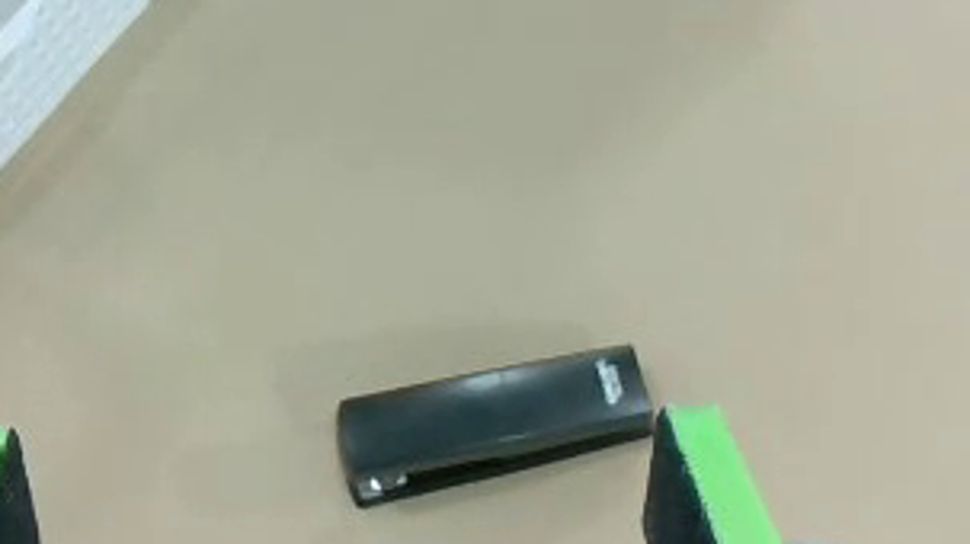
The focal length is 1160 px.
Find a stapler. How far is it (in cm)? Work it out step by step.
Position in the image: (497, 427)
Edge pixels: (341, 457), (643, 386)
Size in the image = √((643 − 341)² + (457 − 386)²) = 310 px
Actual size ≈ 11.3 cm
Depth = focal length × actual size ÷ size in the image = 1160 × 11.3 ÷ 310 = 42.3 cm
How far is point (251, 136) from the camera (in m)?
0.525
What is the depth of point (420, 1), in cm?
53.7
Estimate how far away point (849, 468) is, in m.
0.400
